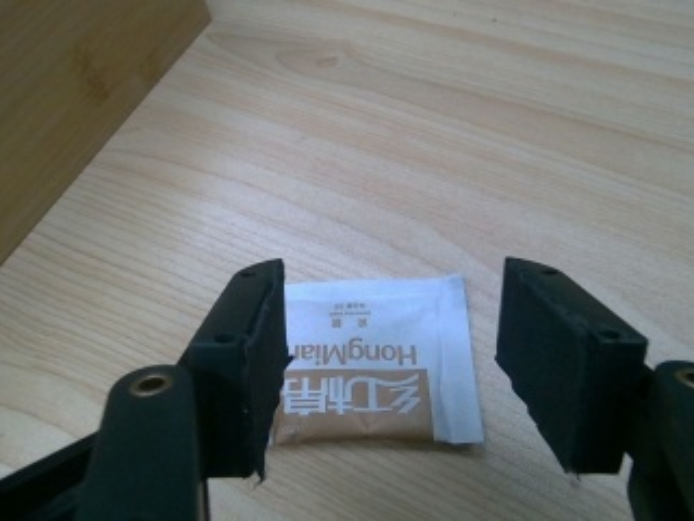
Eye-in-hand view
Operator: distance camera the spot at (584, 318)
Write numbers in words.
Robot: Seven centimetres
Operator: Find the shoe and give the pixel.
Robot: Shoe not visible
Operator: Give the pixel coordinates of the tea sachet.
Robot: (378, 363)
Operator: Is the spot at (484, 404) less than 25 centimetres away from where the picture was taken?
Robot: Yes
